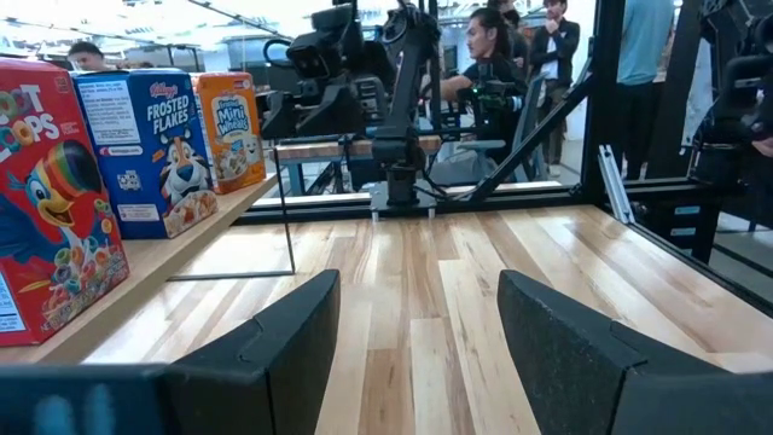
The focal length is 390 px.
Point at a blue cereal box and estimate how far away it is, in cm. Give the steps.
Location: (138, 103)
Opposite edges: (130, 72), (169, 236)
Apparent size = √((169 - 130)² + (236 - 72)²) = 169 px
True size ≈ 11.8 cm
Distance from the camera = focal length × true size / apparent size = 390 × 11.8 / 169 = 27.2 cm
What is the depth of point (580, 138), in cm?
79.0
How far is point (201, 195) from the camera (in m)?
0.335
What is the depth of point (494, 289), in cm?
48.2
